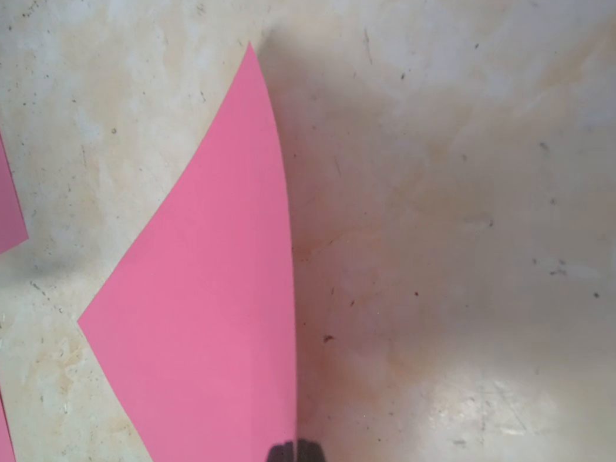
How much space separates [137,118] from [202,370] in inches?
4.69

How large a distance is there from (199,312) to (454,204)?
12.3cm

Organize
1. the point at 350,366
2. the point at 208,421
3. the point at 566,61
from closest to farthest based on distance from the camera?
the point at 566,61
the point at 350,366
the point at 208,421

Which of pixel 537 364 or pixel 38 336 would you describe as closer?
pixel 537 364

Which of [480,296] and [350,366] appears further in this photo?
[350,366]

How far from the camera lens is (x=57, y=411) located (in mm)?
256

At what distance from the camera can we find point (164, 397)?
20.6 centimetres

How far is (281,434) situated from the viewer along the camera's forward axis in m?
0.17

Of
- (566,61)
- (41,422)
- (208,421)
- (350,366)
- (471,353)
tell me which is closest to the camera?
(566,61)

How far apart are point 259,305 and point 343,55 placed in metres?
0.10

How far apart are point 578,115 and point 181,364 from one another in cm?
18.9

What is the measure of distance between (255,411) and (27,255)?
18.1 cm

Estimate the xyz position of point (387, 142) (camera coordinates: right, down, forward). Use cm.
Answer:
(2.8, -2.9, 14.0)

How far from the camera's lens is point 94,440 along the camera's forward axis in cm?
24.1

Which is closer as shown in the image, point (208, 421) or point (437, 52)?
point (437, 52)

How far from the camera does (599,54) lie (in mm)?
111

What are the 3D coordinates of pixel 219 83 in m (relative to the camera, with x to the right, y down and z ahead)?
(-0.038, -0.059, 0.168)

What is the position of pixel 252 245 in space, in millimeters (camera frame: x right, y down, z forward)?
(-24, 6, 168)

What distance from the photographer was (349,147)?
14.6cm

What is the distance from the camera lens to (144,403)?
215 mm

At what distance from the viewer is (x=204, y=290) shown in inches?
7.25

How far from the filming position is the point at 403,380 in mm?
148

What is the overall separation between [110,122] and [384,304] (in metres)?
0.16
